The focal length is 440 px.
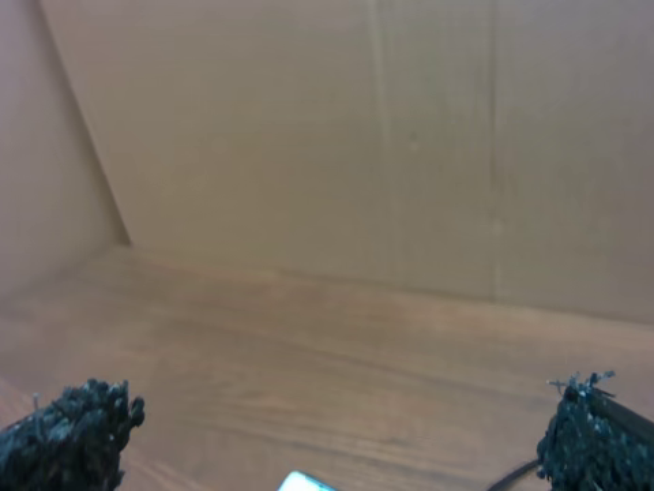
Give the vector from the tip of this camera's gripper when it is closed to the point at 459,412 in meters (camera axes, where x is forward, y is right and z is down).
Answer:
(0.358, 0.134, 0.139)

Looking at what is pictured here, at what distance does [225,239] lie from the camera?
85.9 cm

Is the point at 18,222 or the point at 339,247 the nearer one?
the point at 339,247

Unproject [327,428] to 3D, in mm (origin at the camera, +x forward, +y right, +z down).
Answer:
(469, 1, 194)

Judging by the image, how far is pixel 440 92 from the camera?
0.521 meters

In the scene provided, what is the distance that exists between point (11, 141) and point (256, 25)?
0.589 meters

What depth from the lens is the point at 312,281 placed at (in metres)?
0.750

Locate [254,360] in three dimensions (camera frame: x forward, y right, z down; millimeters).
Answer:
(594, -96, 153)

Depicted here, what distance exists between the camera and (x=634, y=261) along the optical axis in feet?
1.600

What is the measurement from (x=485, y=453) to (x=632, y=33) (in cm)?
41.8

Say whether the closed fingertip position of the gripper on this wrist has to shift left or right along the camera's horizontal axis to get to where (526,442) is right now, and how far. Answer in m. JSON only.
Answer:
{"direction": "right", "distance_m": 0.185}

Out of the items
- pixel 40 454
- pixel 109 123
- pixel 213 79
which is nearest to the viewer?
pixel 40 454

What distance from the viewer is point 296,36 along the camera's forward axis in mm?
587

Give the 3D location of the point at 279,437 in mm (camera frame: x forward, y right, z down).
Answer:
(473, -49, 204)

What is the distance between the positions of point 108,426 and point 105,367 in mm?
635

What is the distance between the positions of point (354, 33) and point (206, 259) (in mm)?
547

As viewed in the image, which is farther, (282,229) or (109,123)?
(109,123)

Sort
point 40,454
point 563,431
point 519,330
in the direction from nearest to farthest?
1. point 40,454
2. point 563,431
3. point 519,330

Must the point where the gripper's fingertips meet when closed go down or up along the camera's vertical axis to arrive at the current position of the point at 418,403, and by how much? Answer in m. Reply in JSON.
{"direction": "down", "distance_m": 0.136}

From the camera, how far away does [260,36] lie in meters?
0.617

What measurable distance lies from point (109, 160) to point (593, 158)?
89.5 cm

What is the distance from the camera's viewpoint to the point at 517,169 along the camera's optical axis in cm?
51.4

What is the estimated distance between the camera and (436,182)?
575mm

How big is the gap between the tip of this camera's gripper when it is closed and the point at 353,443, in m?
0.388

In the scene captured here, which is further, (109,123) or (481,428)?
(109,123)

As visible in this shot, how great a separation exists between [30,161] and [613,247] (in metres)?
1.030

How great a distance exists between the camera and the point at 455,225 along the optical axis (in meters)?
0.588
